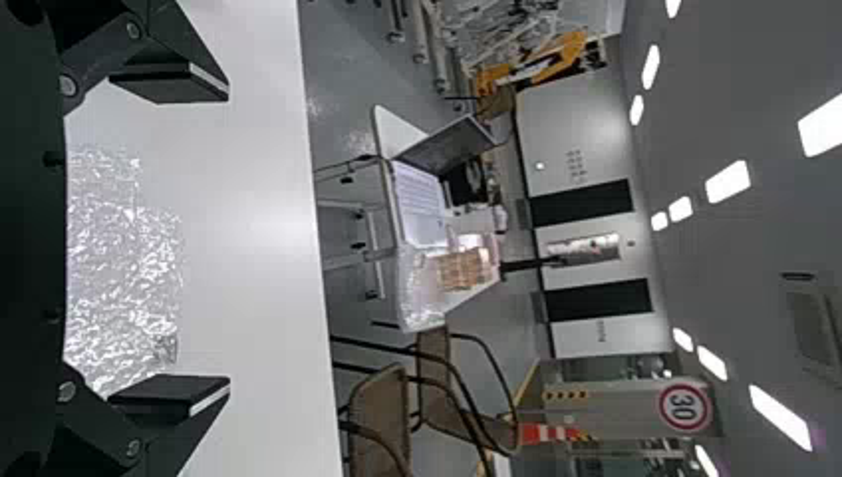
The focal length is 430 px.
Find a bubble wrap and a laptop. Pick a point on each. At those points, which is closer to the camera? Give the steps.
Bubble wrap: at (124, 233), depth: about 31.8 cm
Laptop: at (459, 142), depth: about 120.1 cm
Comparison: 31.8 < 120.1
Answer: bubble wrap
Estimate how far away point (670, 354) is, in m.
9.164
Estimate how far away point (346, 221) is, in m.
2.337
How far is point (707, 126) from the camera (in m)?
4.899
